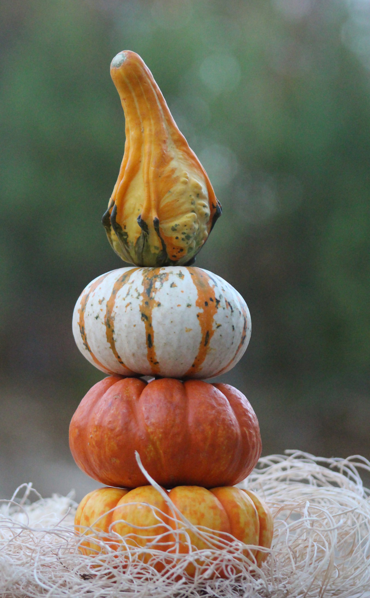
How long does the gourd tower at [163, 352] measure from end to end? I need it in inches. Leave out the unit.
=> 9.6
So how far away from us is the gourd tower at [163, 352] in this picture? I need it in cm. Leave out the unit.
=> 37.7
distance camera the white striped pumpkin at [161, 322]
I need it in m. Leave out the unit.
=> 0.373
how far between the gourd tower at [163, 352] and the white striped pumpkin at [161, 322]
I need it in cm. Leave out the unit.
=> 1.4
